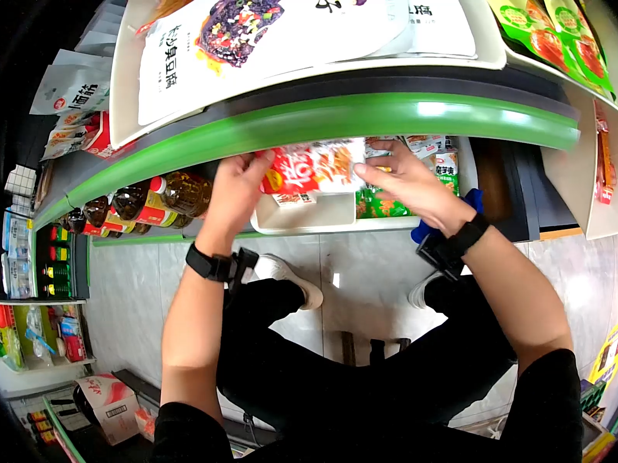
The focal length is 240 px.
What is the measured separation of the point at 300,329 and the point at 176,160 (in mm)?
689

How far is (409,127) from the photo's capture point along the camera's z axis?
179 millimetres

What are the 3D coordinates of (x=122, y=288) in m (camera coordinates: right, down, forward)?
(-1.048, 0.318, 0.998)

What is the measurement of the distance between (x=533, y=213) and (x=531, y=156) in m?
0.118

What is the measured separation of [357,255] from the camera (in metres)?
0.749

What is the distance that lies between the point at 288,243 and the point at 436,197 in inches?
24.16

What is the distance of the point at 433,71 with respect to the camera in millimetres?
140

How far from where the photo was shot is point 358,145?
0.301 m

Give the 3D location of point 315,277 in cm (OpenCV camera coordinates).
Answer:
(2.2, 15.3, 77.4)

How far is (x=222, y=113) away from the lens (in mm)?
194

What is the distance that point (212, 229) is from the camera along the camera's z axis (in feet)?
0.897

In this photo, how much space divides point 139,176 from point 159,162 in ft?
0.166

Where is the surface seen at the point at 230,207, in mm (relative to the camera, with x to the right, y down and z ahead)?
(-93, -28, 271)

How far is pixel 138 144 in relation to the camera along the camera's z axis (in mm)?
224

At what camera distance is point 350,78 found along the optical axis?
0.524 feet

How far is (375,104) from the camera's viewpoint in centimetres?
17.3
